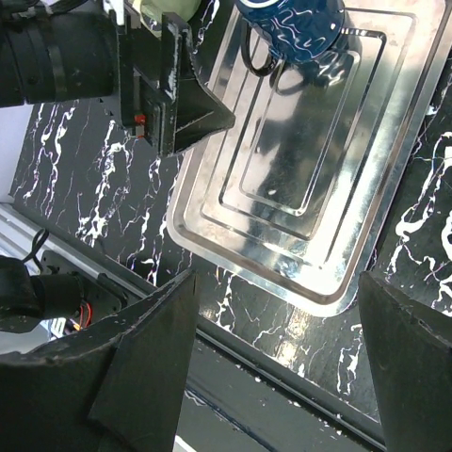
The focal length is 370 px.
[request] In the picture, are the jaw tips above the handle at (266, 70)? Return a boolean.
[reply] False.
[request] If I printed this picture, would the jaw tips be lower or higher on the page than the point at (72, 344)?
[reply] The jaw tips are higher in the picture.
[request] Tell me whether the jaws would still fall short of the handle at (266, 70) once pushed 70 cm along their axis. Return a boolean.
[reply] False
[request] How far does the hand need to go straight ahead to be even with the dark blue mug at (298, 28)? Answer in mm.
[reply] 290 mm.
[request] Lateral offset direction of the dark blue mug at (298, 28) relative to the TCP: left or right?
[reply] That's right.
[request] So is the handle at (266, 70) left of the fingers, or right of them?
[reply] Should be left.
